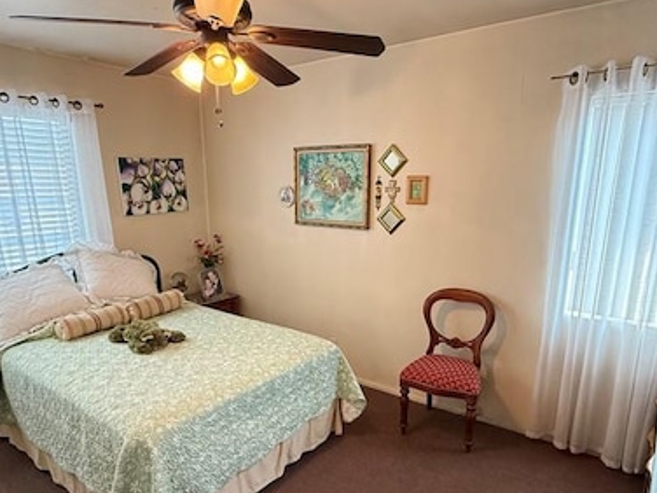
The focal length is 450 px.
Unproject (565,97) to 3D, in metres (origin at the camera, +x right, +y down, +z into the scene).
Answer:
(1.26, -0.77, 2.48)

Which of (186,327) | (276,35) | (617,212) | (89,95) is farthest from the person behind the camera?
(89,95)

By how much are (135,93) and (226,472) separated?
3.05 m

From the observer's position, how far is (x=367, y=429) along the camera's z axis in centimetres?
292

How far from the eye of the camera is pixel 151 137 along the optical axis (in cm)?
390

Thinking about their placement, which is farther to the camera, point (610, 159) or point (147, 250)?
point (147, 250)

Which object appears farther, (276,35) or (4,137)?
(4,137)

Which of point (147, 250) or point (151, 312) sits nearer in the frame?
point (151, 312)

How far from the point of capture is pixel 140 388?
2.07 metres

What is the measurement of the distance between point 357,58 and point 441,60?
622 mm

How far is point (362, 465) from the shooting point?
252 centimetres

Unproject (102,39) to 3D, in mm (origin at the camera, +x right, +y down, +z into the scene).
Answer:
(-1401, -1257, 3002)

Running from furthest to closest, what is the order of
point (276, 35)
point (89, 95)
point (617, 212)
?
1. point (89, 95)
2. point (617, 212)
3. point (276, 35)

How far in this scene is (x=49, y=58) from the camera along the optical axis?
3.31 meters

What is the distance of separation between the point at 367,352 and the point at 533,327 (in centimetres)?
131

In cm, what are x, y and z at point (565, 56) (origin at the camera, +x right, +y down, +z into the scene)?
(127, -99, 252)

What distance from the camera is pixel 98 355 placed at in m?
2.45

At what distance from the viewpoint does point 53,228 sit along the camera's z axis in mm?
3322

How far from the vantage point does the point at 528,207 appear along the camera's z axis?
2681mm

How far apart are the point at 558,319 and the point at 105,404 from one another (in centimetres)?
244

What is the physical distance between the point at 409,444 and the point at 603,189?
6.04 feet

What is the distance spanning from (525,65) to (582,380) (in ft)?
5.95

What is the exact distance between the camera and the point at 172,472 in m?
1.77
